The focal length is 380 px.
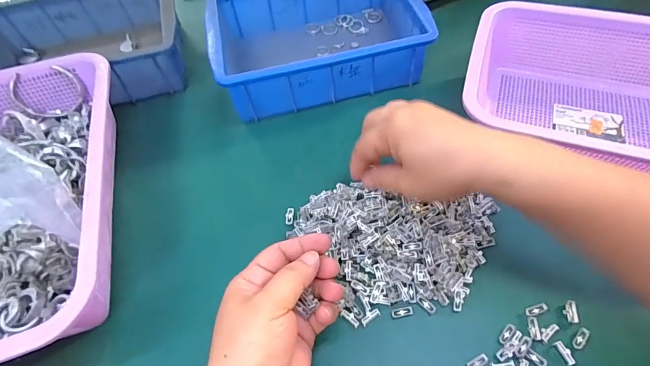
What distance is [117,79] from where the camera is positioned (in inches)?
17.31

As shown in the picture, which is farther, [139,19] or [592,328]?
[139,19]

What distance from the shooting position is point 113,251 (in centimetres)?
36.2

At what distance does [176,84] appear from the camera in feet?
1.54

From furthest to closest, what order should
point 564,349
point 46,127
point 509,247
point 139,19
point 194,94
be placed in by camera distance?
point 139,19
point 194,94
point 46,127
point 509,247
point 564,349

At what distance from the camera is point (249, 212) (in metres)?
0.38

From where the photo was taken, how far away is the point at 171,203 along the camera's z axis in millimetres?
392

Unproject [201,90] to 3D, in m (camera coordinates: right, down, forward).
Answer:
(-0.155, -0.117, 0.473)

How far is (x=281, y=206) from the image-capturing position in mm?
377

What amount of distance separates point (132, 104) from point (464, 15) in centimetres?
44.7

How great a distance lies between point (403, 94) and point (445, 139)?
0.718 ft

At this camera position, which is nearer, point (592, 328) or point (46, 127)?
point (592, 328)

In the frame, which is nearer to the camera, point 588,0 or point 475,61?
point 475,61

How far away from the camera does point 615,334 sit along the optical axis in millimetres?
285

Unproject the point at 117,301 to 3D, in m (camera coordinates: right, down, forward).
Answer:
(-0.180, 0.102, 0.338)

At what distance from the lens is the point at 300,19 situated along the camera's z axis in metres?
0.52

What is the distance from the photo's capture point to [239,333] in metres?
0.23

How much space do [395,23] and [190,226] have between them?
0.35 meters

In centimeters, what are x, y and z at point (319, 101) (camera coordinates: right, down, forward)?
(-0.7, -9.6, 43.6)

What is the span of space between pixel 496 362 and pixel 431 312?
5.6cm

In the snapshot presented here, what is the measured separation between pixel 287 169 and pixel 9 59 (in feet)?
1.37

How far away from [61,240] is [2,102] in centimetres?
18.8

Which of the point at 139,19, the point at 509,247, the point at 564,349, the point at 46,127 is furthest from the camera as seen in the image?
the point at 139,19
